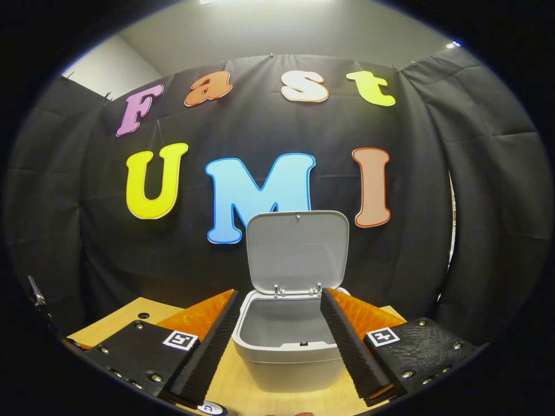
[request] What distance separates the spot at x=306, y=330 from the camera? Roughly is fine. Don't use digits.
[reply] Thirty-six centimetres.
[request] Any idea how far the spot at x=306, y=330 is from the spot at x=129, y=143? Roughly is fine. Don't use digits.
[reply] One hundred centimetres.
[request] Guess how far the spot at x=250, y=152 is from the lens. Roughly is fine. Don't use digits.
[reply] Fifty-five centimetres.
